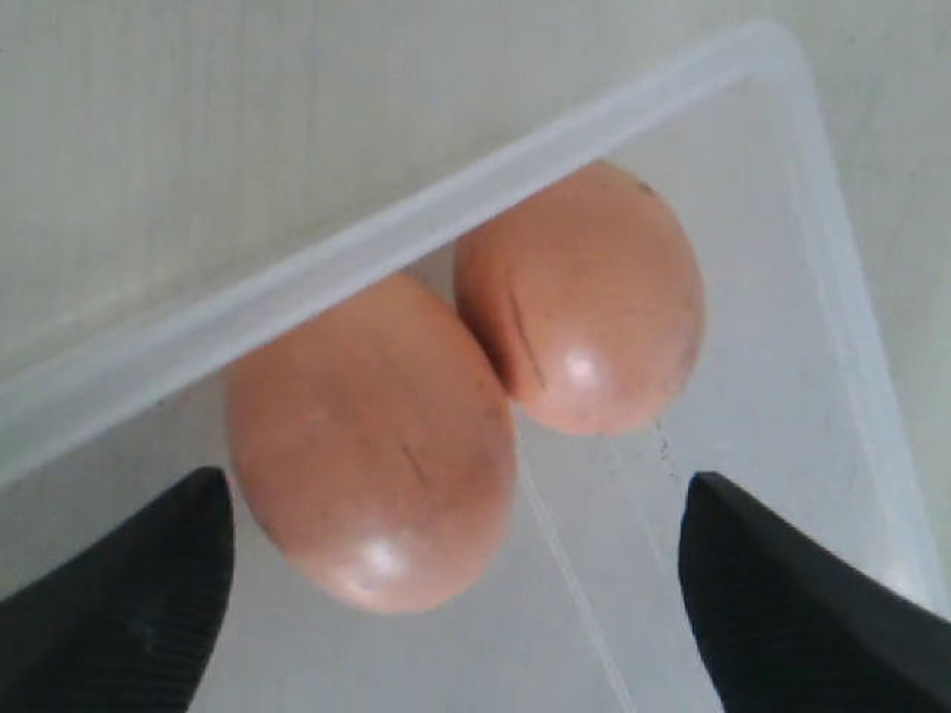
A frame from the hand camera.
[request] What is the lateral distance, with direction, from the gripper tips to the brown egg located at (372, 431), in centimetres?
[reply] 1.3 cm left
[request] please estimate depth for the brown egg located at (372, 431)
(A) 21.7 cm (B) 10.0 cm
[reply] B
